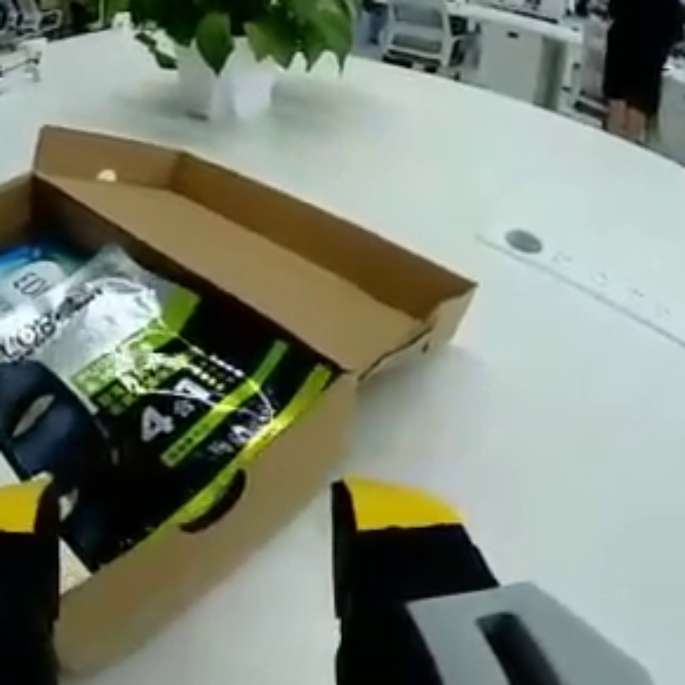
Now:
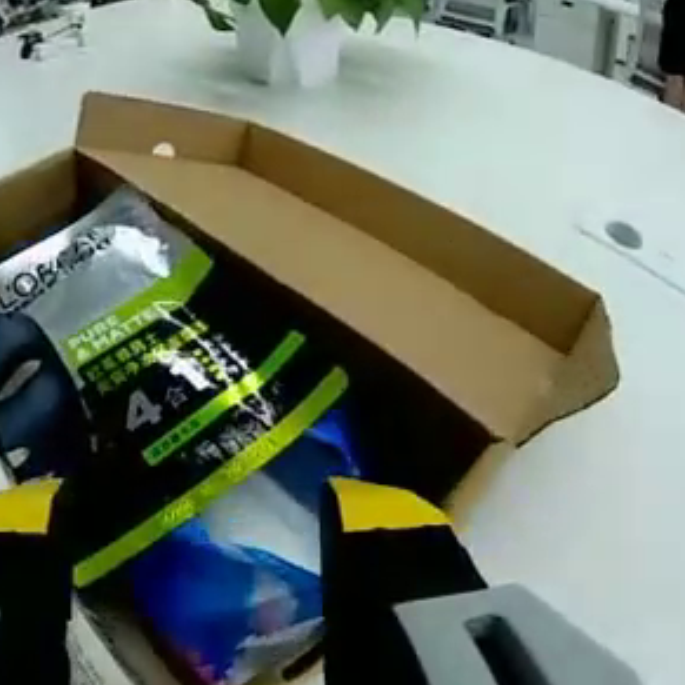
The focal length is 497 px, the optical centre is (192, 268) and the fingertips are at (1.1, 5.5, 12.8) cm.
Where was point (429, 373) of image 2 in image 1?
[309, 338]
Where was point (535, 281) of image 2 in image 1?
[406, 269]
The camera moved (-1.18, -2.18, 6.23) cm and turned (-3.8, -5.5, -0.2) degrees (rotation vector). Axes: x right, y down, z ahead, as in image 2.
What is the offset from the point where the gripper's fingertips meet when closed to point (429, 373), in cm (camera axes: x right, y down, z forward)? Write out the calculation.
Match in image 1: (309, 338)
Lens distortion: too large to triangulate
Depth: about 14.6 cm
Right of the camera: about 7.7 cm
Down from the camera: about 3.4 cm
From the fingertips = (right, down, depth) - fingertips = (7.7, 3.4, 14.6) - (1.1, 5.5, 12.8) = (6.6, -2.1, 1.8) cm
Between the fingers? no
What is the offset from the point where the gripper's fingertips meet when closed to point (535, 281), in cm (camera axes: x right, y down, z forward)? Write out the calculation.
Match in image 1: (406, 269)
Lens distortion: too large to triangulate
Depth: about 23.2 cm
Right of the camera: about 19.4 cm
Down from the camera: about 0.7 cm
From the fingertips = (right, down, depth) - fingertips = (19.4, 0.7, 23.2) - (1.1, 5.5, 12.8) = (18.3, -4.8, 10.4) cm
Between the fingers? no
